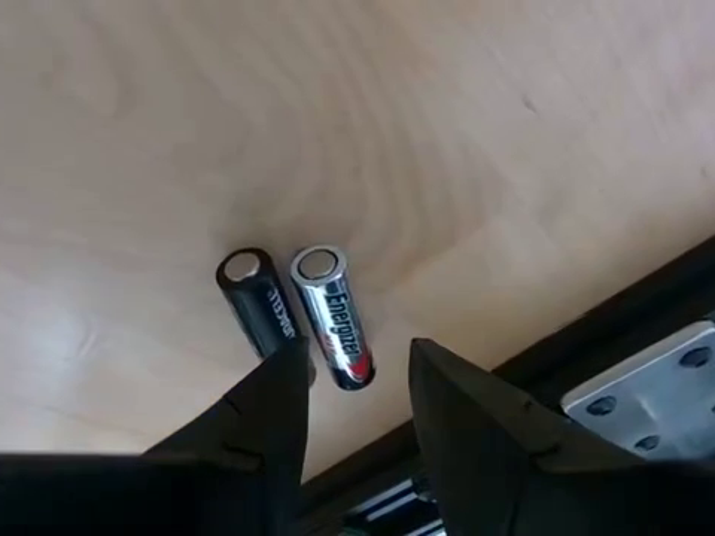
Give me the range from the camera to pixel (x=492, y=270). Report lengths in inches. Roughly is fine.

~5in.

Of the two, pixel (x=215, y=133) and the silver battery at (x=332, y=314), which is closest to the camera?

Pixel (x=215, y=133).

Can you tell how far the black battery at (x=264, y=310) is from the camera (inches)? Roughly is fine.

~4in.

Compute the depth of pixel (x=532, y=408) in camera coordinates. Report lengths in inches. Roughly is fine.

~3in.

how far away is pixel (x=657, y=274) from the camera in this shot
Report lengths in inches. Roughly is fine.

~6in.

